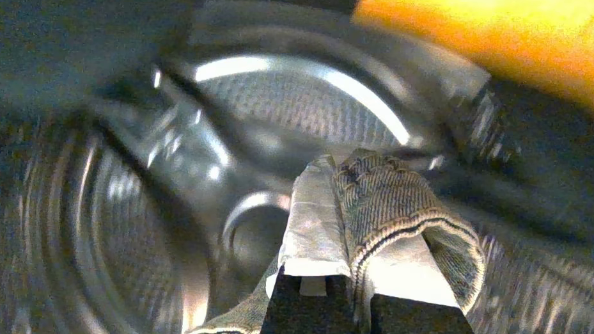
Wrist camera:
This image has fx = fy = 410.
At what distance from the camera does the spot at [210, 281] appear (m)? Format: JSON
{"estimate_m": 0.561}
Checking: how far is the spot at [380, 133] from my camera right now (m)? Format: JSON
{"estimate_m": 0.608}
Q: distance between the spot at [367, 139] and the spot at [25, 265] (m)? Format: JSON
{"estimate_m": 0.463}
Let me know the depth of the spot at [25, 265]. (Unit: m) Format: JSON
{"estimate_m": 0.475}
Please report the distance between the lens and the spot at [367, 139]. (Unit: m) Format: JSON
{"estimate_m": 0.608}
